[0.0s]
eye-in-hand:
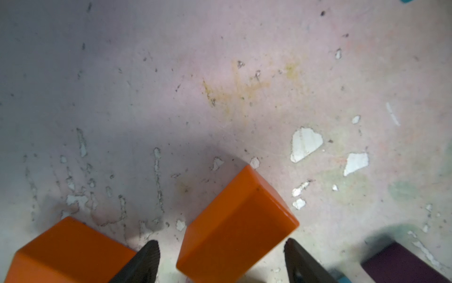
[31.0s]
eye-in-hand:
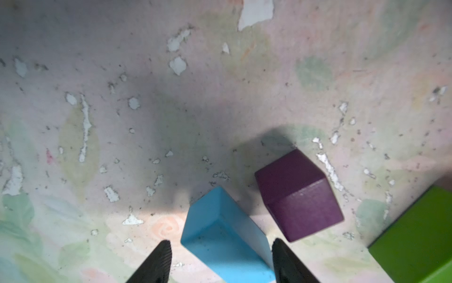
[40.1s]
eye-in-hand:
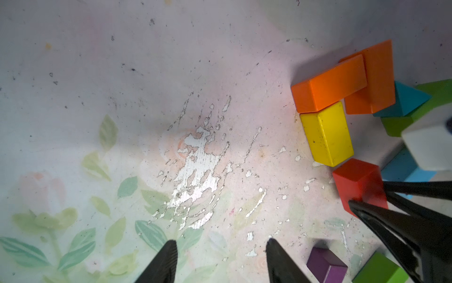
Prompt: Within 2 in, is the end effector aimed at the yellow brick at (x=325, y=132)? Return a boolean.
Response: False

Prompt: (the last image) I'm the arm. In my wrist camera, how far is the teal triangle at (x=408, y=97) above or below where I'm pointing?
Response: 2.3 in up

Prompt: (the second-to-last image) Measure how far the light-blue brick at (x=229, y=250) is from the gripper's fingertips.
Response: 0.4 in

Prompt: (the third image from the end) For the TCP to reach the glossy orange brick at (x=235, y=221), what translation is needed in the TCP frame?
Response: 0.2 in right, then 1.0 in up, then 0.4 in back

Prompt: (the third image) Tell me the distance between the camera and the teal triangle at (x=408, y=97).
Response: 6.6 in

